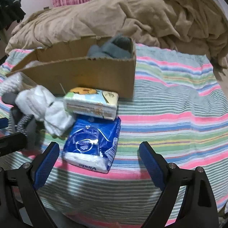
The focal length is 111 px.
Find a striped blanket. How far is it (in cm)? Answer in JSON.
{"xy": [181, 110], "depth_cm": 14.3}
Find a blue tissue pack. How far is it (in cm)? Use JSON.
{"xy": [93, 139], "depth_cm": 12.1}
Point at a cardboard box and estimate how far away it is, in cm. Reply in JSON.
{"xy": [93, 70], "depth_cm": 13.4}
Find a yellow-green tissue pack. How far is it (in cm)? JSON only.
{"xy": [92, 103], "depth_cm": 12.3}
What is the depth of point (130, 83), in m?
0.14
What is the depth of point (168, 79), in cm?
22.0
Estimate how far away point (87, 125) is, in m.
0.13
